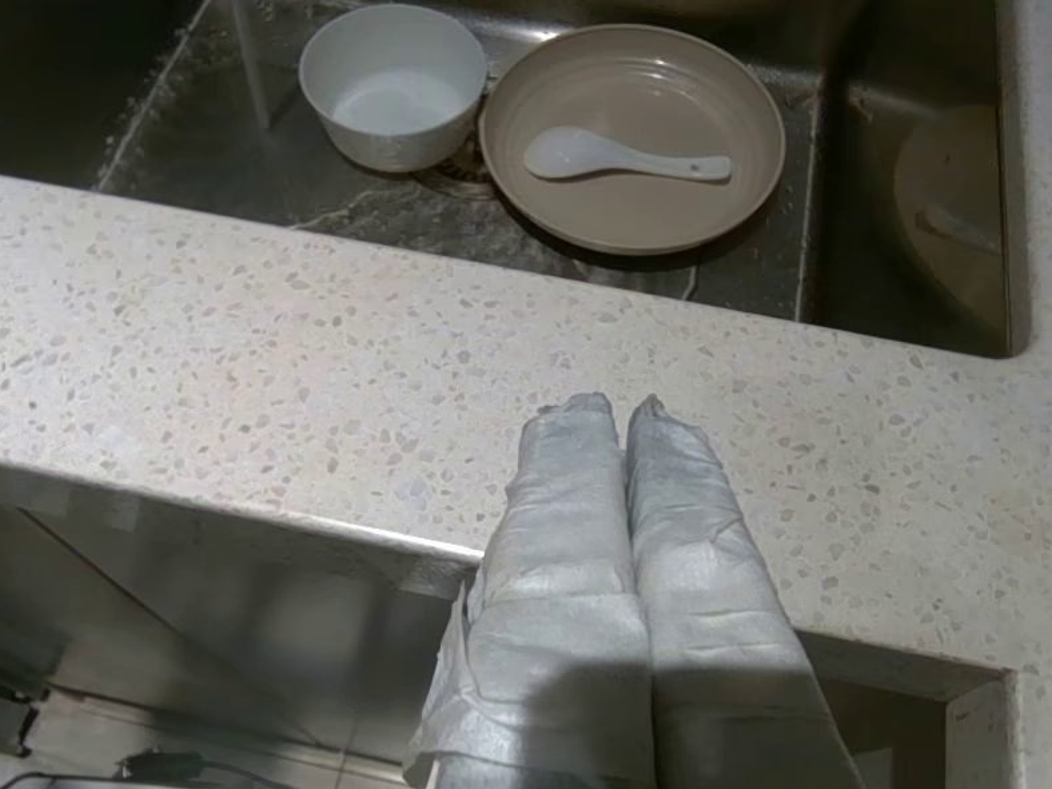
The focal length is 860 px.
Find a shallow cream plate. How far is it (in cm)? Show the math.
Pixel: (644, 84)
Edges: (479, 140), (784, 140)
Apparent span = 784 − 479 = 305 px
True span ≈ 18.3 cm
Depth = focal length × true span ÷ apparent span = 860 × 18.3 ÷ 305 = 51.6 cm
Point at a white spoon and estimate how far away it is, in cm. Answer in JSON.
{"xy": [566, 151], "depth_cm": 53.1}
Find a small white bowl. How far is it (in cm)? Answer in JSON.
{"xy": [395, 62], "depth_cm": 55.6}
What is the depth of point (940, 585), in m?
0.198
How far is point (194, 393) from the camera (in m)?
0.207
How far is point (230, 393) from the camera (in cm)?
21.0
